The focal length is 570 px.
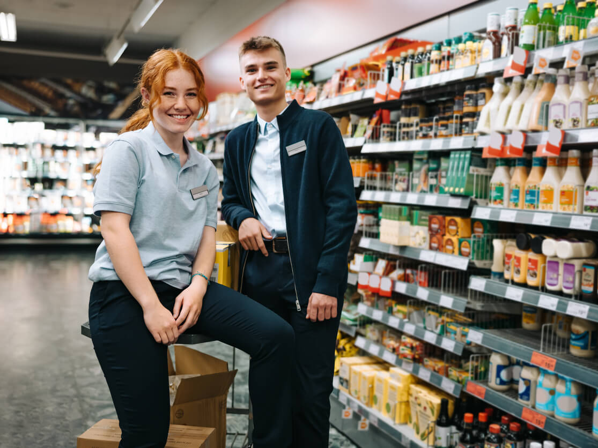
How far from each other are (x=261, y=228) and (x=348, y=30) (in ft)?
9.38

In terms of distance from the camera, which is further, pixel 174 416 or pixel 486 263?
pixel 486 263

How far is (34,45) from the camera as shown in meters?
11.5

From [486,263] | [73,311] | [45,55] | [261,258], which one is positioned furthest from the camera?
[45,55]

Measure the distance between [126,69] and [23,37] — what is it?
2123 millimetres

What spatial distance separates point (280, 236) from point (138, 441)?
2.82 feet

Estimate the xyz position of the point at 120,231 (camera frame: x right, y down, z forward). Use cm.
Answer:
(-51, 2, 162)

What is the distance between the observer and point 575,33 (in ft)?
7.70

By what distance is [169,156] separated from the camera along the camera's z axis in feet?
5.89

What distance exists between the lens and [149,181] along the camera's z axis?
170cm

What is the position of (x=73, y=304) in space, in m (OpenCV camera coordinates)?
(-2.50, 0.89, 6.25)

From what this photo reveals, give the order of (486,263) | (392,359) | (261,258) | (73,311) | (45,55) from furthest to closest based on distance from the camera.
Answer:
1. (45,55)
2. (73,311)
3. (392,359)
4. (486,263)
5. (261,258)

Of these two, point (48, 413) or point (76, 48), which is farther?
point (76, 48)

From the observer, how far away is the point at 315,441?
205 cm

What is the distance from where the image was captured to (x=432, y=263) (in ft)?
11.0

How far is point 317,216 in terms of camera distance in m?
2.07

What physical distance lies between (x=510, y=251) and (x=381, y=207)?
1.10 m

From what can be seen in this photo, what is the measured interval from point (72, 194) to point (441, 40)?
1017 centimetres

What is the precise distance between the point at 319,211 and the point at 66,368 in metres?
3.04

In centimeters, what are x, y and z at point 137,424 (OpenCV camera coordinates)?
(-45, 56, 158)

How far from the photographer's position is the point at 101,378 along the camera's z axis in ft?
13.4

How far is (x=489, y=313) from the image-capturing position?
305 centimetres
